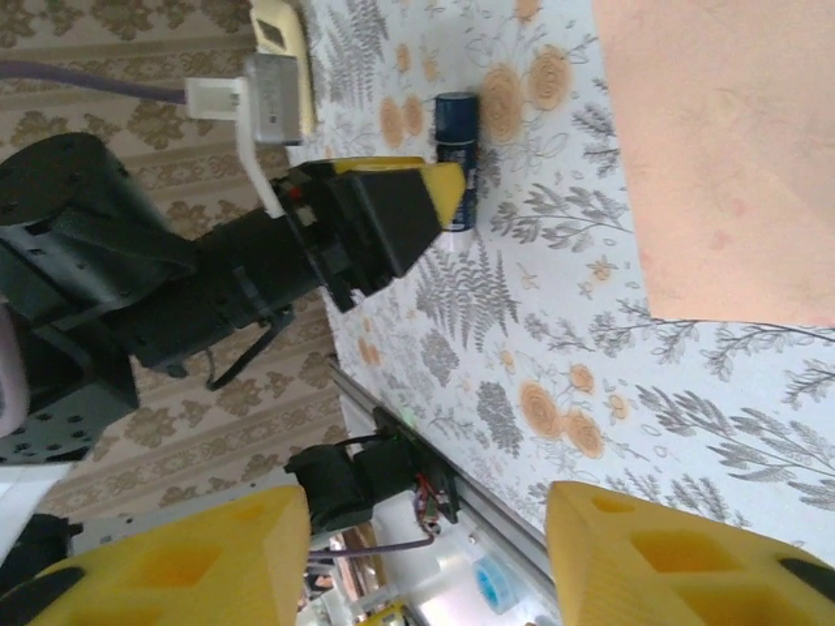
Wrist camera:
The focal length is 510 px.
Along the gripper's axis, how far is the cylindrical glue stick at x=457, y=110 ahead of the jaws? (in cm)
25.2 centimetres.
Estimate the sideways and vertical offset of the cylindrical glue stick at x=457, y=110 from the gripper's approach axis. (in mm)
Right by 22 millimetres, up by 53 millimetres.
